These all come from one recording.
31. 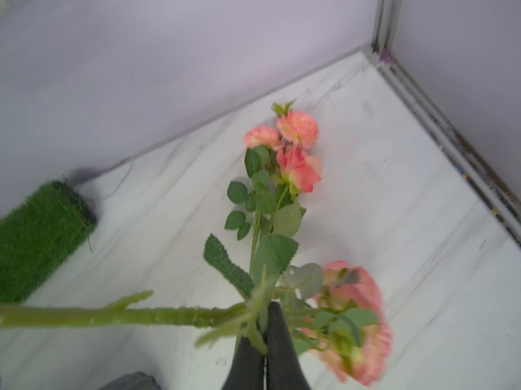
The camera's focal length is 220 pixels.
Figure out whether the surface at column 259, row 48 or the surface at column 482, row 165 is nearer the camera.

It's the surface at column 482, row 165.

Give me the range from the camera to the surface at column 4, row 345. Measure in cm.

Roughly 44.9 centimeters from the viewpoint.

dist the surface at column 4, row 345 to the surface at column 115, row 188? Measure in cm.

I'd say 35.1 centimeters.

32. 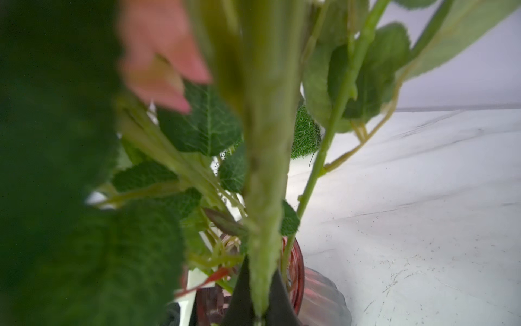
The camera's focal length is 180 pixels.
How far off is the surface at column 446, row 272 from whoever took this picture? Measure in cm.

Roughly 24.7 centimeters.

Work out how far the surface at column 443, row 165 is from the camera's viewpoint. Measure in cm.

Maybe 32.5 centimeters.

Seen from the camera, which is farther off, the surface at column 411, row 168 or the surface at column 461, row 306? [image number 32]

The surface at column 411, row 168 is more distant.

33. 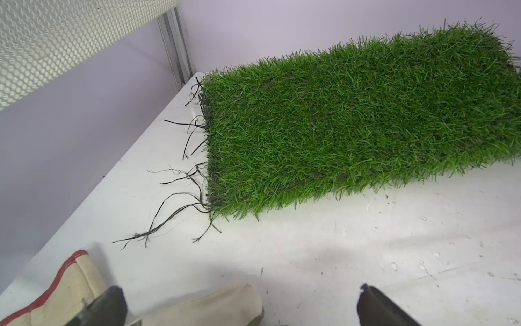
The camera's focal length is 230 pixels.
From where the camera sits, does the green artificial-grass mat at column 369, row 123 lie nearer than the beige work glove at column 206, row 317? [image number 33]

No

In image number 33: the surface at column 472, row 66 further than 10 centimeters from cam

Yes

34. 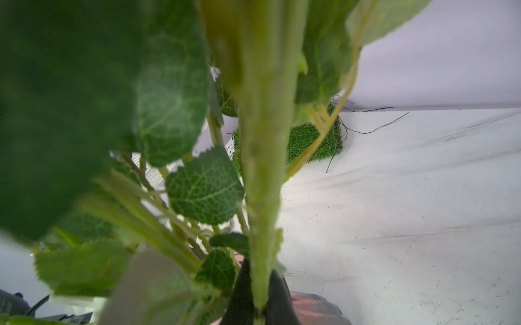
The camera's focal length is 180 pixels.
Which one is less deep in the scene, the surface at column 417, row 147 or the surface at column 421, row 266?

Should be the surface at column 421, row 266.

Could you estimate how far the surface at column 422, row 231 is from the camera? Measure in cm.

About 26.3 centimeters.

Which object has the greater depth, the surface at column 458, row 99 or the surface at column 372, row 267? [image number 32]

My answer is the surface at column 458, row 99.

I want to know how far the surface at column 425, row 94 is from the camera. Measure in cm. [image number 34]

Somewhere near 38.5 centimeters.

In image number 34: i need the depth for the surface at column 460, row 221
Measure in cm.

The camera is 24.8 centimeters from the surface at column 460, row 221.

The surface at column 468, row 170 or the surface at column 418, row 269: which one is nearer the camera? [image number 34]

The surface at column 418, row 269 is nearer.

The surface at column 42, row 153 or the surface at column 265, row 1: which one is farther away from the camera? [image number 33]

It's the surface at column 265, row 1.

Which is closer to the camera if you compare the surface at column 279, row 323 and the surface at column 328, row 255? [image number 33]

the surface at column 279, row 323

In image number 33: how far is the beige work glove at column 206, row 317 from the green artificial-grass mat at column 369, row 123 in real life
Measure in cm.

The distance is about 21.0 centimeters.

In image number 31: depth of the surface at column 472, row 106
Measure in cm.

It's roughly 33.0 centimeters from the lens.

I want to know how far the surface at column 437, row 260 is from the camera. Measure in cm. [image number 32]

Around 25.7 centimeters.

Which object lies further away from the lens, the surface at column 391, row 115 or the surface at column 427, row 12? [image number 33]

It would be the surface at column 427, row 12.

